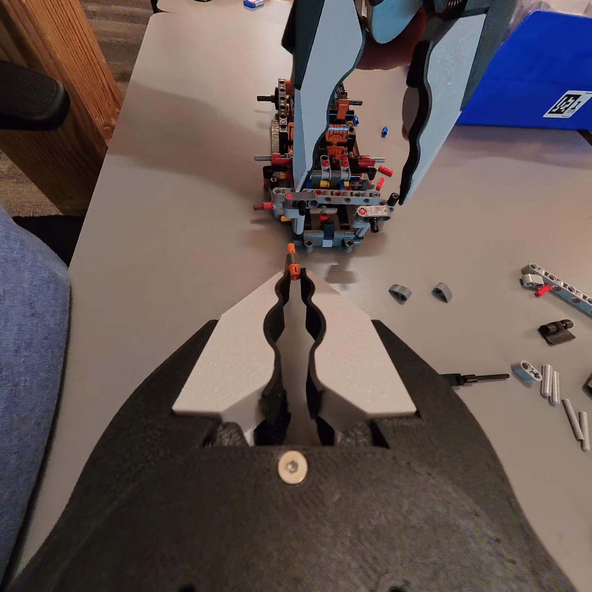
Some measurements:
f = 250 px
what is distance of the model near (333, 221) to the camera
A rough figure will do.

21 centimetres

How far is the red pin near (542, 290) from me, looking through this camera? A rough figure will do.

21 centimetres

Estimate the distance that separates the red pin near (542, 290) and the black axle near (480, 378). A rough figure will do.

11 centimetres

Straight-line distance, the dark grey sleeve near (291, 258) to the blue box near (528, 70)? A rough figure will do.

35 centimetres

Of the two, the black axle near (480, 378) and the blue box near (528, 70), which one is farther back?

The blue box

Compute the norm of the vector from pixel (70, 381) to the model near (333, 221). A rough figure will do.

21 centimetres

At what distance from the camera does the dark grey sleeve near (291, 258) appear? A rough figure will do.

15 centimetres

Give me the range from the camera to pixel (42, 506). A rough figure will do.

12 centimetres

